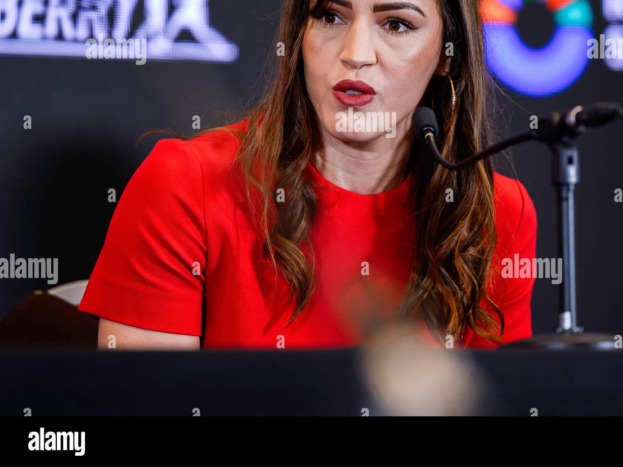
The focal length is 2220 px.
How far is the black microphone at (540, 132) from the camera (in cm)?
162.6
